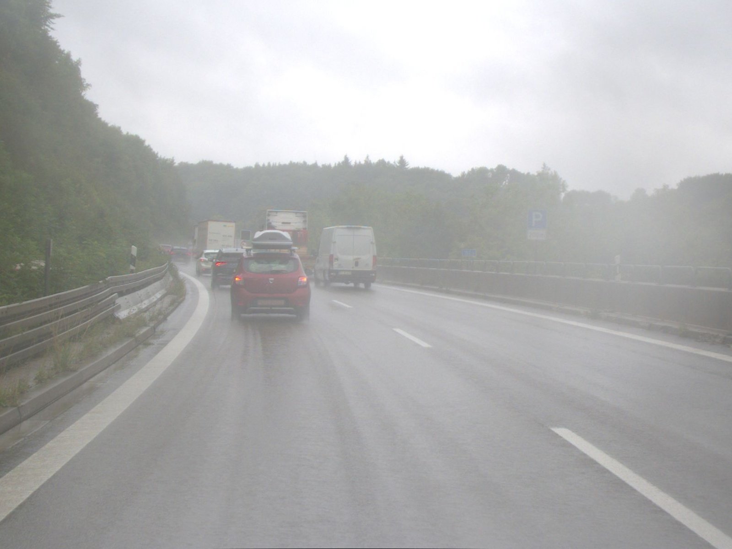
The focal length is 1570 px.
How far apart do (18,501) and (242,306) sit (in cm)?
2335

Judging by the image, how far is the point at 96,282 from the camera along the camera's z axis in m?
24.5

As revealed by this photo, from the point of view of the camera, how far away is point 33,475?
1056 centimetres

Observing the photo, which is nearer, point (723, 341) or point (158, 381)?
point (158, 381)

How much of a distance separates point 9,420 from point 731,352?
1384 cm

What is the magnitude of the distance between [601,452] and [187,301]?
28865 millimetres

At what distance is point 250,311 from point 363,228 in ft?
99.8

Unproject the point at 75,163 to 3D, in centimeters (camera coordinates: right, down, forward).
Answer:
(-1302, -496, 6995)

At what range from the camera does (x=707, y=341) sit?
88.5ft

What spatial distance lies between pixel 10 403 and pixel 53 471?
3048 millimetres

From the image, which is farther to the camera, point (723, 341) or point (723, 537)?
point (723, 341)

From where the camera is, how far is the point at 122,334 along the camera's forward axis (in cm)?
2261

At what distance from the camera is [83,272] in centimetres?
2330

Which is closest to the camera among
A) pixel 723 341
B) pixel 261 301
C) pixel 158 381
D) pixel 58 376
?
pixel 58 376

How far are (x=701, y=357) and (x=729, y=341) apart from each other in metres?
3.08

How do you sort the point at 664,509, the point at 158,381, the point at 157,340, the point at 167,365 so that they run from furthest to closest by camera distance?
the point at 157,340 > the point at 167,365 > the point at 158,381 > the point at 664,509

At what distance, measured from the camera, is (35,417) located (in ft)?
44.8

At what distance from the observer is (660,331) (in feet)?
99.6

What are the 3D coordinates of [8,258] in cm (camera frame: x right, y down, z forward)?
(-591, -26, 2579)

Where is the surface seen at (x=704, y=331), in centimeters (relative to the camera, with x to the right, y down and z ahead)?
(606, 101, 2814)

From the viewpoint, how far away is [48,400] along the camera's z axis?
48.5 feet

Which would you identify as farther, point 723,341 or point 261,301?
point 261,301

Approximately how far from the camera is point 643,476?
1089cm
